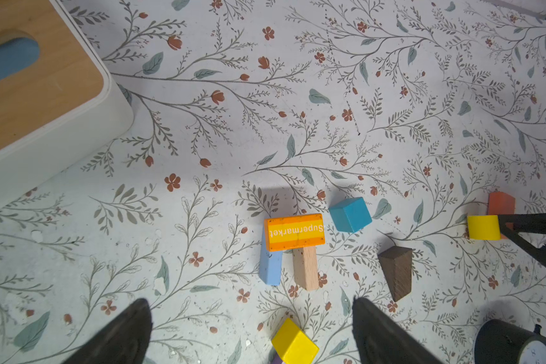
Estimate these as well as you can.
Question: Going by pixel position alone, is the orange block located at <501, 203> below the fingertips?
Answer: no

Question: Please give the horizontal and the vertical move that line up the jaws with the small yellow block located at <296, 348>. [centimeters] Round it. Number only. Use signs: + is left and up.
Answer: [-4, -13]

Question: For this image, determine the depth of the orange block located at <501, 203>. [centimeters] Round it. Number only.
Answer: 32

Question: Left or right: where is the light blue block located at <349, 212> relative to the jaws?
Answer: right

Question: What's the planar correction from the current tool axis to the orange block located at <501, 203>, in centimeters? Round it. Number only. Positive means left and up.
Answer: [-38, -8]

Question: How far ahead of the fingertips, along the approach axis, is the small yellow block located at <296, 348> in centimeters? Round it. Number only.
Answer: 6

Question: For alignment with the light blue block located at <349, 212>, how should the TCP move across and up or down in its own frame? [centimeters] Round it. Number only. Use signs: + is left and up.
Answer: [-11, -4]

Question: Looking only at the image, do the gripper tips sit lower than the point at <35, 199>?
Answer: yes

